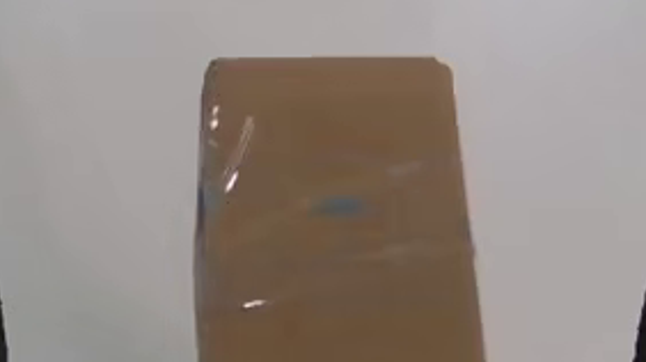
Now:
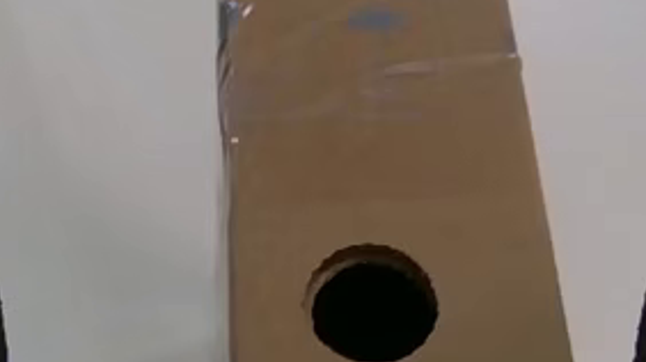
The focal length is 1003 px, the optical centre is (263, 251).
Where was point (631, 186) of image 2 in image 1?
[607, 293]
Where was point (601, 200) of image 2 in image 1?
[578, 306]
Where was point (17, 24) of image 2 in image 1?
[22, 101]
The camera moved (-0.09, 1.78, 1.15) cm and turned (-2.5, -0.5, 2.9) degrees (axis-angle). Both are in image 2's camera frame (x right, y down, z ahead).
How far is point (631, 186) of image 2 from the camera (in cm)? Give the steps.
Same point in image 1: (607, 293)
Lens distortion: small
Without the rotation = (607, 293) rotated by (2.5, 0.5, -2.9) degrees = (617, 232)
Shift in y = 232 - 186 = 46 px
Pixels from centre = 232 - 251 = -19 px
Depth = (focal length × move down - pixels from centre × move ahead) / shift = (1003 × 1.78 - (-19) × 1.15) / 46 = (1785.34 - (-21.85)) / 46 = 1807.19 / 46 = 39.3 cm
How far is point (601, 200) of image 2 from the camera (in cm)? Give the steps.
Same point in image 1: (578, 306)
Lens distortion: small
Without the rotation = (578, 306) rotated by (2.5, 0.5, -2.9) degrees = (589, 246)
Shift in y = 246 - 200 = 46 px
Pixels from centre = 246 - 251 = -5 px
Depth = (focal length × move down - pixels from centre × move ahead) / shift = (1003 × 1.78 - (-5) × 1.15) / 46 = (1785.34 - (-5.75)) / 46 = 1791.09 / 46 = 38.9 cm
